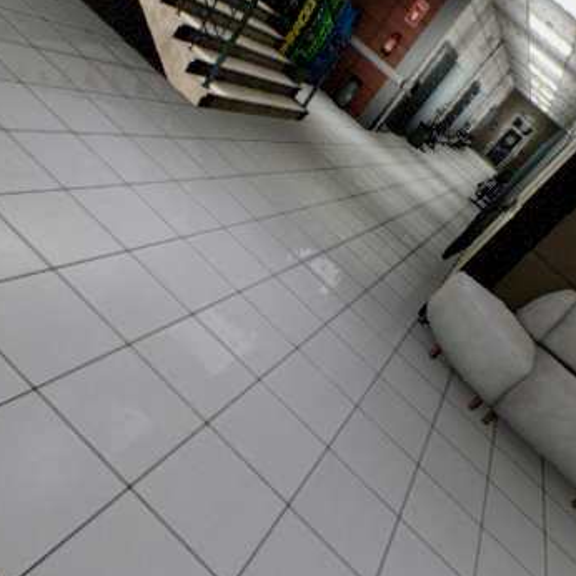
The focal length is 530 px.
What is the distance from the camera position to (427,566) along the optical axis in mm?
2495

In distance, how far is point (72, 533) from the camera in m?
1.70

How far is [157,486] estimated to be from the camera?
1991 millimetres

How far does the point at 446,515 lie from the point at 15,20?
15.4 feet

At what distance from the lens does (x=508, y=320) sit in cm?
414

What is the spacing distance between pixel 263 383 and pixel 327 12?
808 cm

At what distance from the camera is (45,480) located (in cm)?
178

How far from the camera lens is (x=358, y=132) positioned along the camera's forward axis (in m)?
10.0

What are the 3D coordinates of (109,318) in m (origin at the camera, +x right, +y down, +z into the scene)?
(-0.81, 0.14, 2.50)

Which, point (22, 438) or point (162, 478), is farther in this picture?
point (162, 478)

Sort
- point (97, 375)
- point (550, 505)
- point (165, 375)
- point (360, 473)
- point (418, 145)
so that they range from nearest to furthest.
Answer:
point (97, 375)
point (165, 375)
point (360, 473)
point (550, 505)
point (418, 145)

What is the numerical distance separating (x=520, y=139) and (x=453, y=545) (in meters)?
26.6

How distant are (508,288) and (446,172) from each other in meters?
9.96

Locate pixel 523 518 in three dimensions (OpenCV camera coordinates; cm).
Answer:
(155, 151, 334)

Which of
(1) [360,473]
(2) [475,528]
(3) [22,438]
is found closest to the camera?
(3) [22,438]

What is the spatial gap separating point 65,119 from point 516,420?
12.5 feet

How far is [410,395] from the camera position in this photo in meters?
3.66

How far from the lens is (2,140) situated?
3.04 m

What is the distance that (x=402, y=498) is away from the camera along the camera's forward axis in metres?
2.77

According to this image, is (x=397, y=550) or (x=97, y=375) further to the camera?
(x=397, y=550)

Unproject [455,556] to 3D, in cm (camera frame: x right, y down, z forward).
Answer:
(87, 140, 267)

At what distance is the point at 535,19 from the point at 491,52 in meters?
5.95

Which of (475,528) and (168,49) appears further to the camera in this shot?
(168,49)
